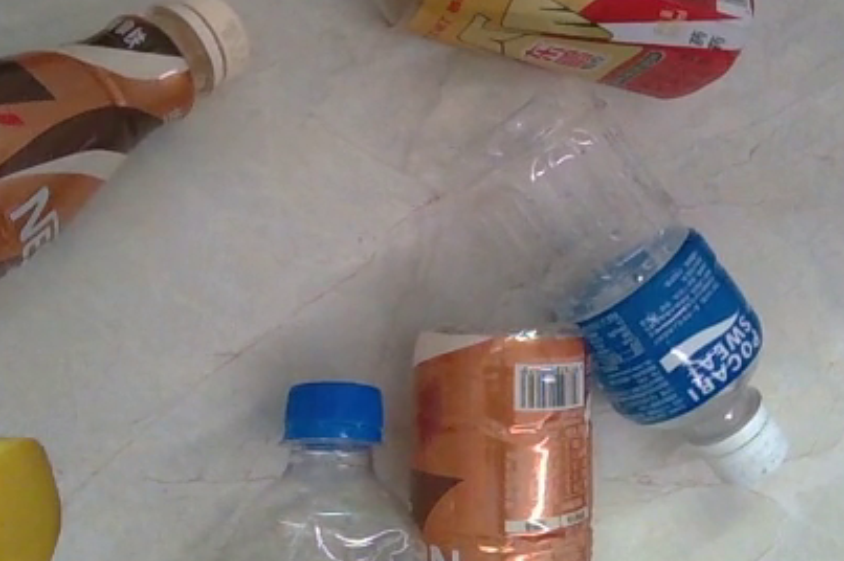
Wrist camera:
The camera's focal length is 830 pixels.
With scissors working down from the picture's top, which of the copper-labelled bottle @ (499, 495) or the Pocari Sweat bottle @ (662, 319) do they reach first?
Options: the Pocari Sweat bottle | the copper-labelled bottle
the Pocari Sweat bottle
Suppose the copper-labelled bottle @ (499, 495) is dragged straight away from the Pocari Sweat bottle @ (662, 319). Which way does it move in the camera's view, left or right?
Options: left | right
left
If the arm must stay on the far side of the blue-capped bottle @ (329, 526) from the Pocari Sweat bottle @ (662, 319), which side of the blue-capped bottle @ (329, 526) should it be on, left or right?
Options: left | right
left
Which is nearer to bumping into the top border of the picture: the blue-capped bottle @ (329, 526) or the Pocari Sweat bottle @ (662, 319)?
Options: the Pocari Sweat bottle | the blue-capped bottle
the Pocari Sweat bottle
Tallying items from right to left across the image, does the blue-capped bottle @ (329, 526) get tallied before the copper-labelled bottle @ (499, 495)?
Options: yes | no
no
